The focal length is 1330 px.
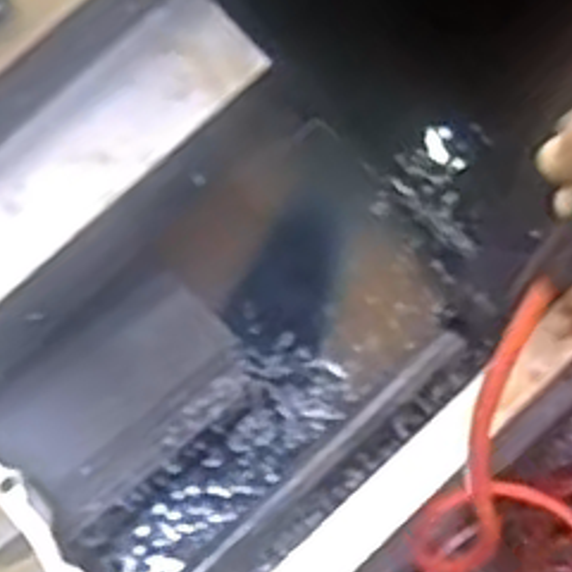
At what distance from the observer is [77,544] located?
1.121 m

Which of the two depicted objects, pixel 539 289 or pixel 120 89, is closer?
pixel 539 289

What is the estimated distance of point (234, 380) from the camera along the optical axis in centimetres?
109.9

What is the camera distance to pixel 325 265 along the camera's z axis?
1.232 metres

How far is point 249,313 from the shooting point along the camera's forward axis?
48.27 inches

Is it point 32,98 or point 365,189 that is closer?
point 32,98

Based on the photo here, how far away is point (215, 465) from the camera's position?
1176mm

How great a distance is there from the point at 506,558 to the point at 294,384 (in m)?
0.392

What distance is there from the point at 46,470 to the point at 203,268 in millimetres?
262

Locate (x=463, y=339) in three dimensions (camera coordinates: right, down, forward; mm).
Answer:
(140, 43, 1062)

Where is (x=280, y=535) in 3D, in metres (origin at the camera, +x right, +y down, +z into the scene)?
(-0.005, 0.212, 1.126)

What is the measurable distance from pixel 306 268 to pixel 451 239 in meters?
0.139

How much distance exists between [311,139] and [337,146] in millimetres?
26

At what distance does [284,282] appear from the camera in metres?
1.227

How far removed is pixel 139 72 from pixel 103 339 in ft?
0.898

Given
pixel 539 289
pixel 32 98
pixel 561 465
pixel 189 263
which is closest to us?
pixel 539 289

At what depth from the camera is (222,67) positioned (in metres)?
0.896

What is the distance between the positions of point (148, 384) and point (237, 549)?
163 mm

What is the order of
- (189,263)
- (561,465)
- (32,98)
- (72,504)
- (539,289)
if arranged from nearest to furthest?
(539,289) → (32,98) → (72,504) → (189,263) → (561,465)

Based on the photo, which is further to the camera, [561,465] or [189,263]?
[561,465]

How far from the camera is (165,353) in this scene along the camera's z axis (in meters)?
1.086

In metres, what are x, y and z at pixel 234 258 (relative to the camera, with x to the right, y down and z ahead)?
(-0.047, -0.025, 1.232)

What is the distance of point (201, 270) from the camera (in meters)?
1.229
